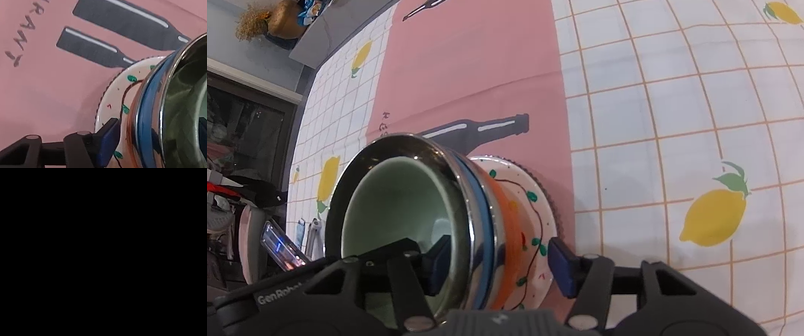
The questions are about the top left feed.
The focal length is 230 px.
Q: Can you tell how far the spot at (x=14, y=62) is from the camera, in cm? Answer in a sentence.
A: From the lens, the spot at (x=14, y=62) is about 22.1 cm away.
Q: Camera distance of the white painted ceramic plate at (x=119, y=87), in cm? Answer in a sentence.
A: The estimated depth of the white painted ceramic plate at (x=119, y=87) from the camera is 20.9 cm.
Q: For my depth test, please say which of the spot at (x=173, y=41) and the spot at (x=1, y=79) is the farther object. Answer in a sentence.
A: Between the spot at (x=173, y=41) and the spot at (x=1, y=79), the greater distance from the camera belongs to the spot at (x=173, y=41).
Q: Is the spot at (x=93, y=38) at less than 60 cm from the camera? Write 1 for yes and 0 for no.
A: 1
